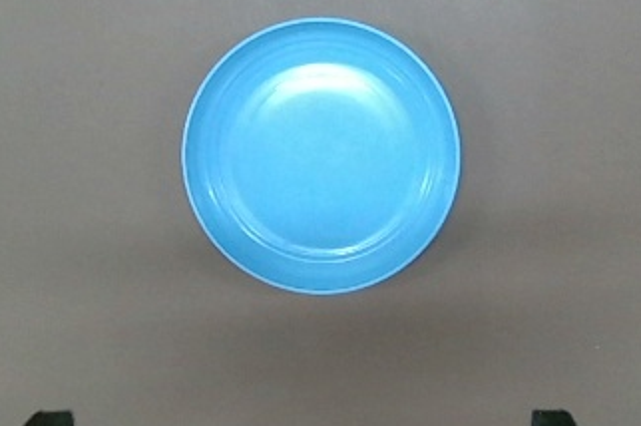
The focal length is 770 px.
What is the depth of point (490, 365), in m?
0.58
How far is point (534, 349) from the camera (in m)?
0.58
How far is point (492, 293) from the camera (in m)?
0.58
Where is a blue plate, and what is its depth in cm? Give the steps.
Pixel: (319, 158)
Edge pixels: (182, 156), (458, 156)
Span in the image = 458 − 182 = 276 px
True span ≈ 19.8 cm
Distance = focal length × true span / span in the image = 770 × 19.8 / 276 = 55.2 cm
